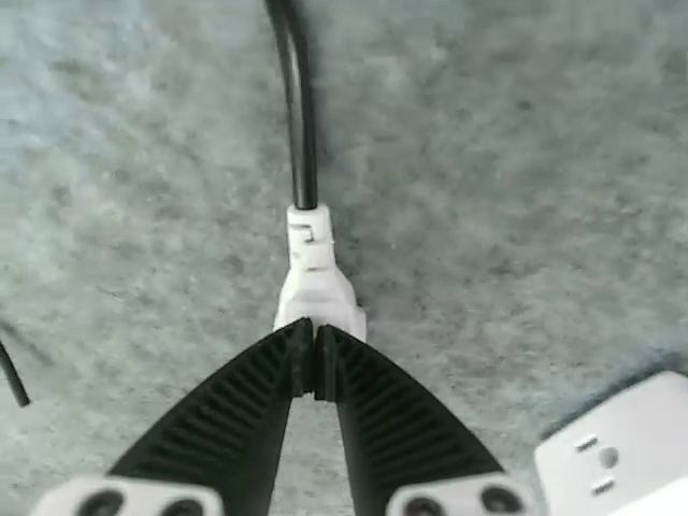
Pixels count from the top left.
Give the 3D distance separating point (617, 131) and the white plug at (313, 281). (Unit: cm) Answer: About 7.1 cm.
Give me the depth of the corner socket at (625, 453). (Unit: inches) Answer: The corner socket at (625, 453) sits about 4.8 in away.
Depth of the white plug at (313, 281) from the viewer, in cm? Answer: It's roughly 11.7 cm from the lens.
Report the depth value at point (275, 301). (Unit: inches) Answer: It's about 5.2 in away.
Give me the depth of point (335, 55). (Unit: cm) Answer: Point (335, 55) sits about 9.3 cm away.
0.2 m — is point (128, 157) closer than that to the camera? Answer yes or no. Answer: yes
